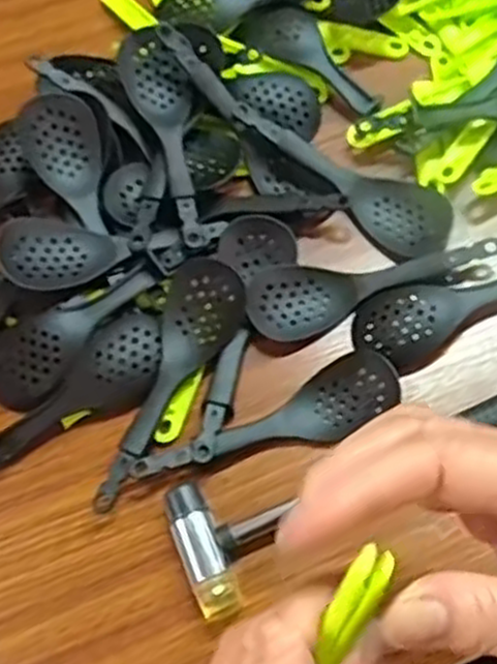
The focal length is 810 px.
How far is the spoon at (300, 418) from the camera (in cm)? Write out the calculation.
Edges: (138, 478), (382, 355)
Real size across the line of sight ≈ 12.9 cm
Size in pixels = sqrt((382 - 138)^2 + (478 - 355)^2) = 273 px
Distance from the camera = focal length * real size / size in pixels = 810 * 12.9 / 273 = 38.3 cm
